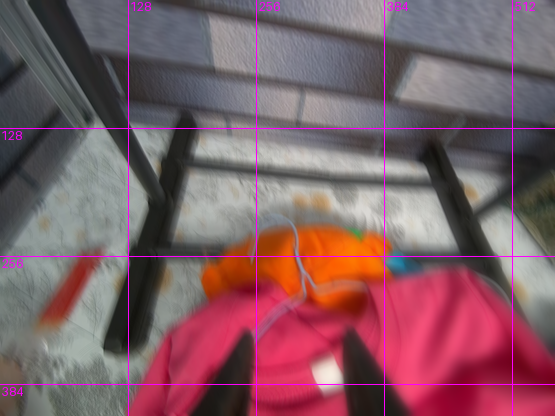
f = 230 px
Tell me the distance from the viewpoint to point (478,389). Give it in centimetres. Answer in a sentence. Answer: Point (478,389) sits about 18.4 centimeters away.
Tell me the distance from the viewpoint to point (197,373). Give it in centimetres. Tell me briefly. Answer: Approximately 20.8 centimeters.
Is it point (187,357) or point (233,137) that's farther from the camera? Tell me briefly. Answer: Farther: point (233,137)
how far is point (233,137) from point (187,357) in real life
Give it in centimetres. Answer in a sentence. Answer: The distance is about 41.1 centimeters.
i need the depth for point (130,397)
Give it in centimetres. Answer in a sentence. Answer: It's 28.8 centimeters away.
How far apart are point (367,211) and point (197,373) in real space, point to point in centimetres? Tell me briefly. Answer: Best guess: 36.8 centimeters.
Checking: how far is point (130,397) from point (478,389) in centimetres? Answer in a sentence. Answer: My estimate is 35.9 centimeters.
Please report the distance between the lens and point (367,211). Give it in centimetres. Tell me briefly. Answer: 45.0 centimeters or so.
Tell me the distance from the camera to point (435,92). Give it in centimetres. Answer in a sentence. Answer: I'd say 43.8 centimeters.
